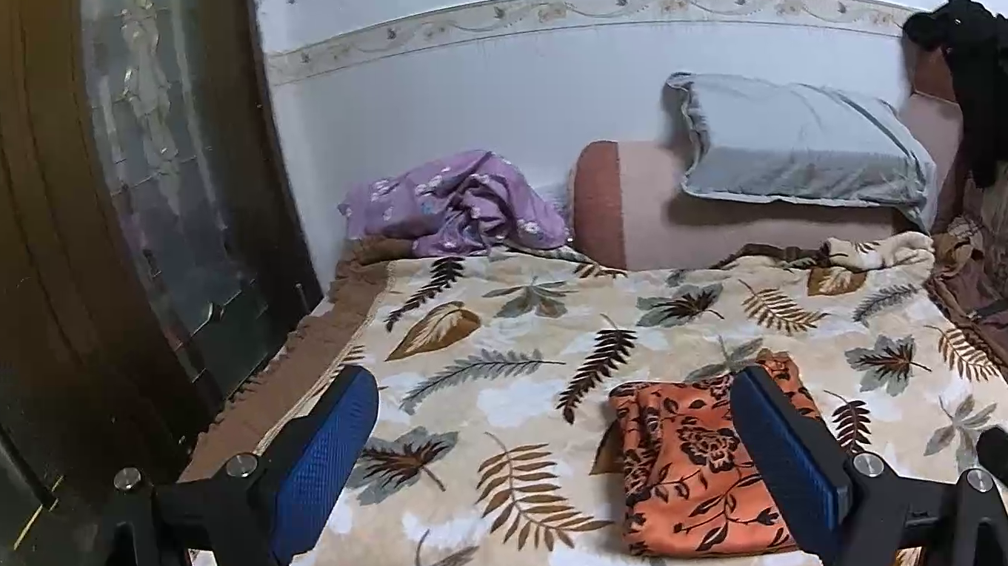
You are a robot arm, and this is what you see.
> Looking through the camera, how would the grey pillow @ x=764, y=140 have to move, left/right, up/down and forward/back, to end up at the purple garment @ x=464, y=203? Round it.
Left 0.58 m, down 0.12 m, forward 0.11 m
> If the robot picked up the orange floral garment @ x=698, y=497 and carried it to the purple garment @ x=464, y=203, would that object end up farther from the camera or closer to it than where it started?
Farther
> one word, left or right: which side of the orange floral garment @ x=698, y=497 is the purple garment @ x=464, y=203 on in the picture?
Left
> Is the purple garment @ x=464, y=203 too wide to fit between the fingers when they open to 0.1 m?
Yes
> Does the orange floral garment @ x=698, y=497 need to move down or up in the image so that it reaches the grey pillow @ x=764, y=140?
Up
